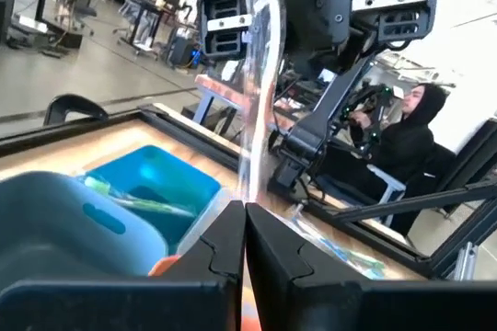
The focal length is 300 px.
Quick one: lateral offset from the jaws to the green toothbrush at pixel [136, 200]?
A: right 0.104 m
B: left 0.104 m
B
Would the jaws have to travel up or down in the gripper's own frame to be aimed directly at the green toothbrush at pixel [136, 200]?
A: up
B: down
B
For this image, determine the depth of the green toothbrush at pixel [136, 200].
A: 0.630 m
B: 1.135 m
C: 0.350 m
C
